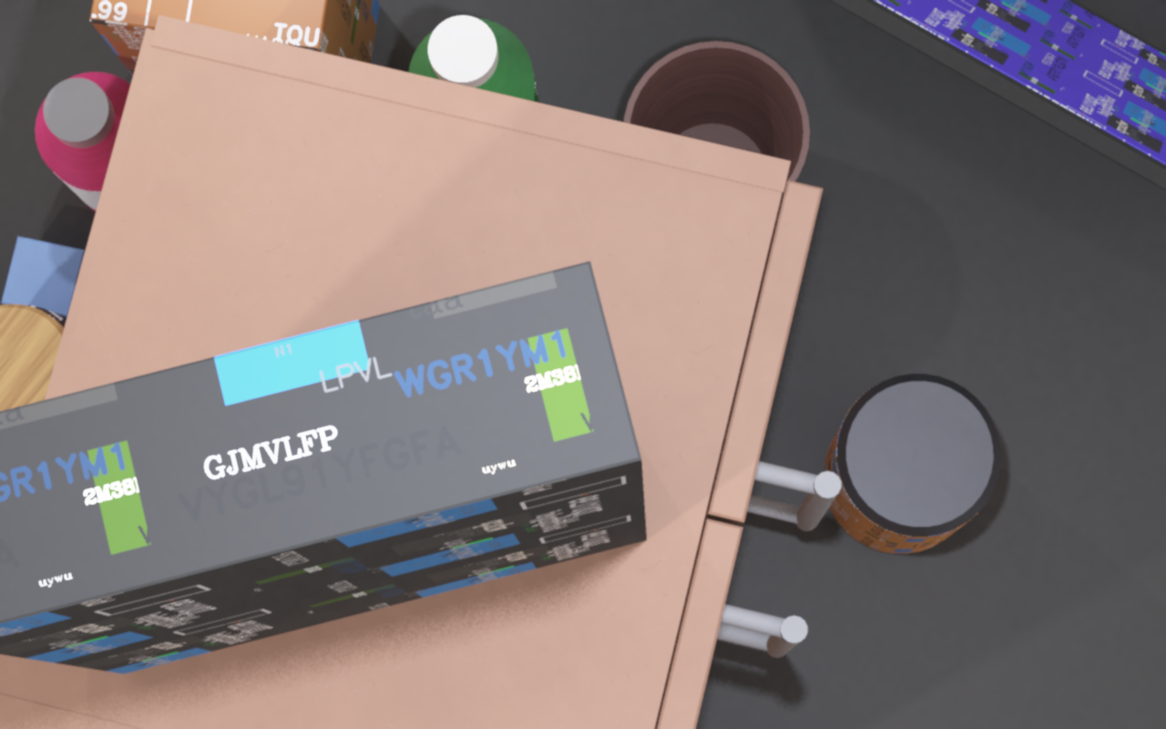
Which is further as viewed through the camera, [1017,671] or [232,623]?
[1017,671]

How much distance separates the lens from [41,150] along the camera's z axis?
1267 mm

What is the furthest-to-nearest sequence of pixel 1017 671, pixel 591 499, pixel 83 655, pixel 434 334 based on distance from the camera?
pixel 1017 671
pixel 83 655
pixel 591 499
pixel 434 334

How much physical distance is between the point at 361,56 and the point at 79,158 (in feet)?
0.504

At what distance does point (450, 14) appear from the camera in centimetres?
136.2

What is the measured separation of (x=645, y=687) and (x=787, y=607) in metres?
0.309

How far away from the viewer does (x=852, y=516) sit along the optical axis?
1250 mm

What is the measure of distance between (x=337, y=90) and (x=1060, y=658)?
0.483 metres

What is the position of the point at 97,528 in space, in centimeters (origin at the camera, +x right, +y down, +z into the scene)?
(-13.4, 4.6, 74.8)

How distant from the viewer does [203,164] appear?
3.443 feet

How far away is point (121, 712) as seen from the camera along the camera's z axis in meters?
1.020

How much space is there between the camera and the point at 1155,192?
1.339m

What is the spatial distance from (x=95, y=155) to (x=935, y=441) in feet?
1.338

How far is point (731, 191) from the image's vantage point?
1.042m

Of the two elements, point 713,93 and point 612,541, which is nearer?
point 612,541

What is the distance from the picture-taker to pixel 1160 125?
120.0 cm

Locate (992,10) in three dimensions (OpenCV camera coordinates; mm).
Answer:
(188, -163, 1242)
